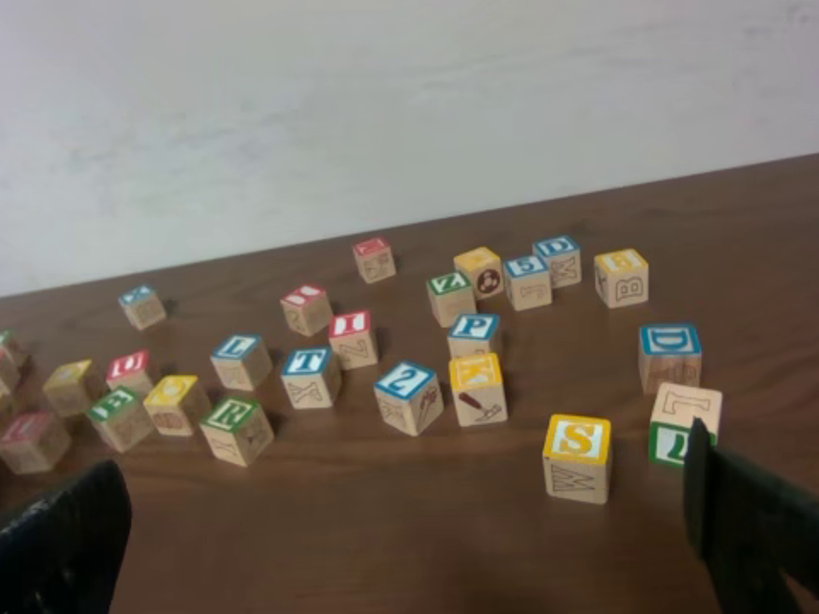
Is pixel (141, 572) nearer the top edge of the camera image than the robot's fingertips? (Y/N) N
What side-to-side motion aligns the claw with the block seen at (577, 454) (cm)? right by 8.6 cm
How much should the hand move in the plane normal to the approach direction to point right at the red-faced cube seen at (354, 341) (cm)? left by 3.5 cm / down by 12.1 cm
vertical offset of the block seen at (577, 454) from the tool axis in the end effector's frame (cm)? down by 10.7 cm
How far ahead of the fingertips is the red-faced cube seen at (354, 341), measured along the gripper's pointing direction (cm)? 28.4 cm
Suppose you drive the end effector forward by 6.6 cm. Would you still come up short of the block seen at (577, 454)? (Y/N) Y
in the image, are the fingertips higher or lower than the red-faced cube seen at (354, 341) lower
